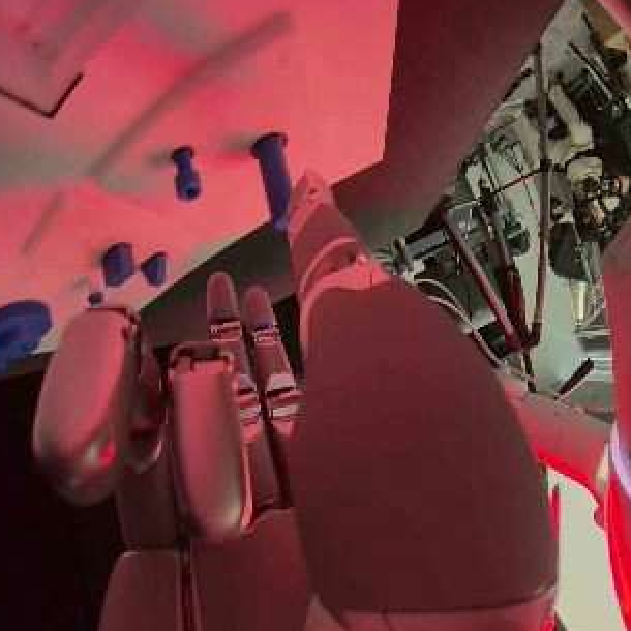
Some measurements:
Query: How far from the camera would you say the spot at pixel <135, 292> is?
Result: 23.8cm
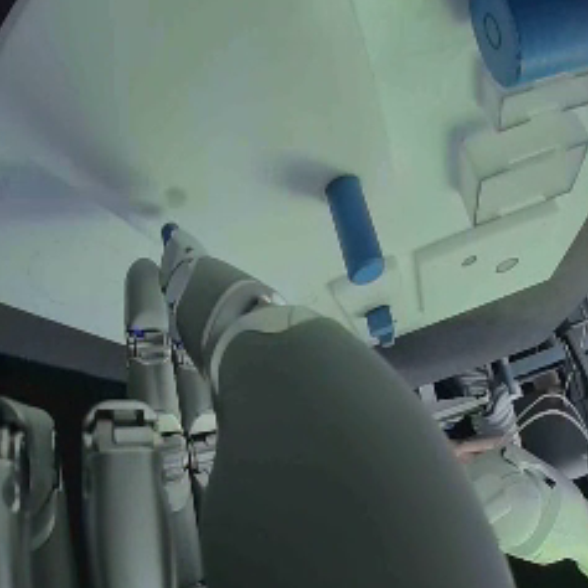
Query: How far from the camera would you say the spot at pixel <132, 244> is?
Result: 16.1cm
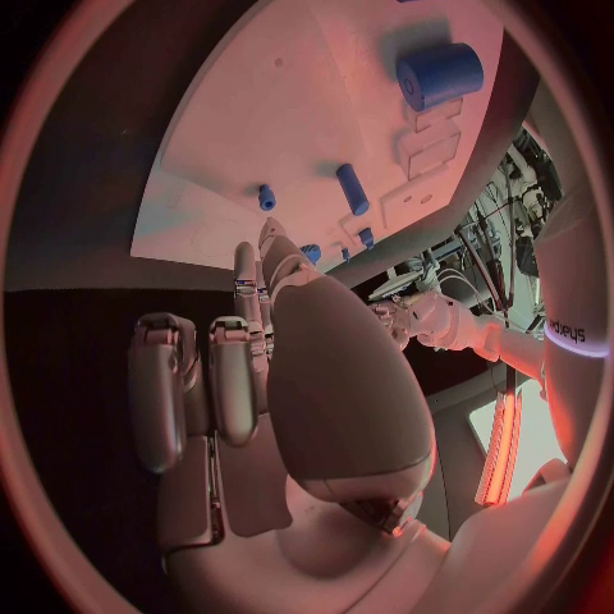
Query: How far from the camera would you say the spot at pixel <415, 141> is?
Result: 11.5cm
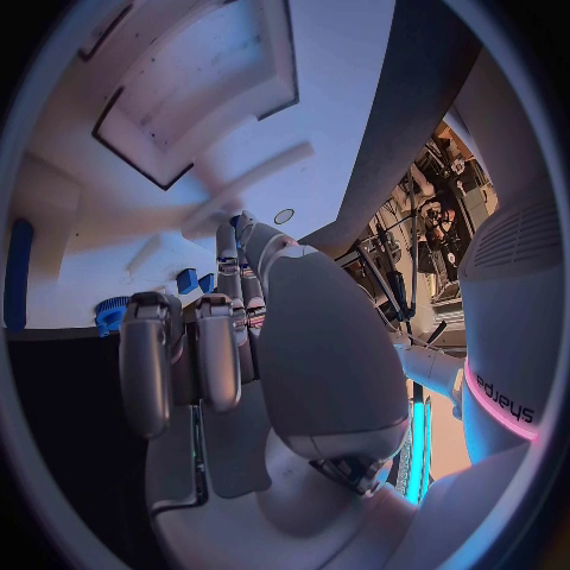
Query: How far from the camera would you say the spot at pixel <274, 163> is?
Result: 9.6cm
